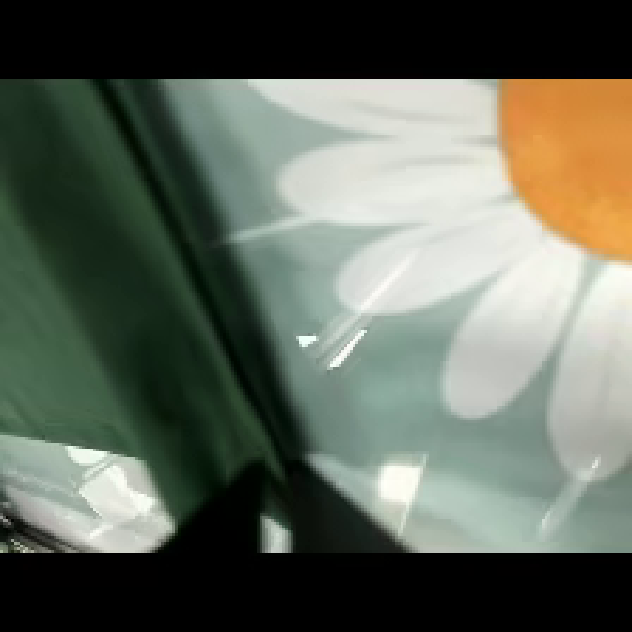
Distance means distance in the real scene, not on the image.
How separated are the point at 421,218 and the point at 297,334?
5.1 centimetres

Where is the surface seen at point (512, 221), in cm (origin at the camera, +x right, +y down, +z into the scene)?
(3.7, -2.0, 10.1)

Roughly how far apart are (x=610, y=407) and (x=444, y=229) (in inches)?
1.73

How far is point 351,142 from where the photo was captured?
109 millimetres

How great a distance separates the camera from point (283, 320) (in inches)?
6.06

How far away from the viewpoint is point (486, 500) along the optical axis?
6.12 inches

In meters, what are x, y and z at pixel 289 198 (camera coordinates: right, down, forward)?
(0.003, -0.030, 0.126)

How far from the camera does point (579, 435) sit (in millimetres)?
124

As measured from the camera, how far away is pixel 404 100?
98 millimetres

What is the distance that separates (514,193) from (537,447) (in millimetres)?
59

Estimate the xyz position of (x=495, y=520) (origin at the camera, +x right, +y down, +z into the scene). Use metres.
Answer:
(0.054, 0.042, 0.159)

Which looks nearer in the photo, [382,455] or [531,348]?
[531,348]

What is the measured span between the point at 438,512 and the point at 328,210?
3.57 inches

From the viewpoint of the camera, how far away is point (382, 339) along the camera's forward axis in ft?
0.45

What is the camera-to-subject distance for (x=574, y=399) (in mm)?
119

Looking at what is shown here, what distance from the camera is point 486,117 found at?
0.303ft

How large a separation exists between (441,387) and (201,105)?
7.5 centimetres

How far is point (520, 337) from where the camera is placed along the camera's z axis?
0.12m

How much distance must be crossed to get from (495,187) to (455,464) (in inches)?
2.96

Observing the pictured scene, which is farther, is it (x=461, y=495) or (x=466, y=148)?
(x=461, y=495)

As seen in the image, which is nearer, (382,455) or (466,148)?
(466,148)
